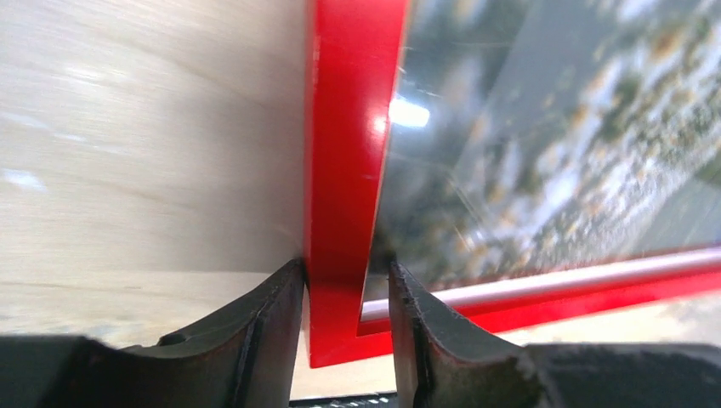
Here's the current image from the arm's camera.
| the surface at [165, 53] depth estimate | 0.090 m |
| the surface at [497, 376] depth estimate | 0.039 m |
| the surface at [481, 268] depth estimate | 0.178 m |
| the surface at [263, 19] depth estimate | 0.090 m |
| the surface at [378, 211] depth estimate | 0.138 m |
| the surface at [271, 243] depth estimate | 0.136 m |
